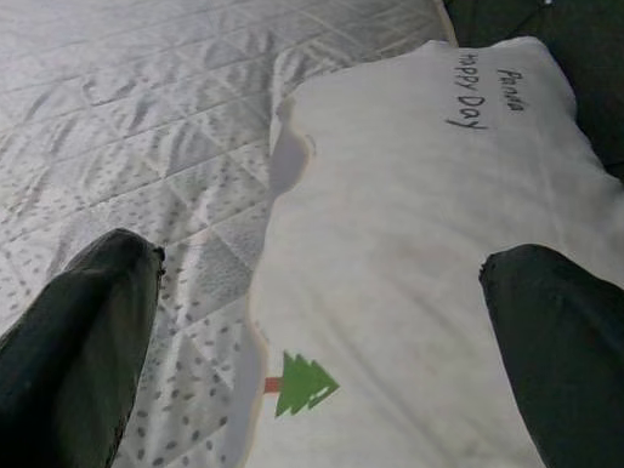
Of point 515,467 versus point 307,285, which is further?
point 307,285

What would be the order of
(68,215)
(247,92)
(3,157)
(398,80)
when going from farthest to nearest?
1. (247,92)
2. (3,157)
3. (68,215)
4. (398,80)

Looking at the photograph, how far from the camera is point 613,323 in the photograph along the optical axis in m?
0.071

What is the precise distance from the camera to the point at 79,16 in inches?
35.19

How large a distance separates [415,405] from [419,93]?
303mm

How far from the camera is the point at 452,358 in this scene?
0.290 meters

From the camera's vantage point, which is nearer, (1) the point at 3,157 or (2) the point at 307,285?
(2) the point at 307,285

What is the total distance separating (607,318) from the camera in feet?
0.237

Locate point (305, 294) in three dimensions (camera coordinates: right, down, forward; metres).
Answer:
(-0.005, 0.043, 0.355)

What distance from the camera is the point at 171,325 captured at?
47.9cm

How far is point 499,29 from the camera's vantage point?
2.433ft

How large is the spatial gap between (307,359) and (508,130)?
0.257 m

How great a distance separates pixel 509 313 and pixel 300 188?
0.347m

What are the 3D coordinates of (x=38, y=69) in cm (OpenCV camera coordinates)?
(-43.6, -26.2, 76.1)

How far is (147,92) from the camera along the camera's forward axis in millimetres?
743

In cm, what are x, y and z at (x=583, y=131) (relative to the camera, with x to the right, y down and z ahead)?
(27.5, -10.4, 51.6)

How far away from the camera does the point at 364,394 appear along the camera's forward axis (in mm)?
294

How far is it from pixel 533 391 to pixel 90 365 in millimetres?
73

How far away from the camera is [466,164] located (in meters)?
0.390

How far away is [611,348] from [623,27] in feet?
1.677

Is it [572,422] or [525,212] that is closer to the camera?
[572,422]

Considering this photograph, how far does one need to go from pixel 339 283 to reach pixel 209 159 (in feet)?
1.209

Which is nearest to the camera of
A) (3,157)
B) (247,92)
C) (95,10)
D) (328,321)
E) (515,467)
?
(515,467)
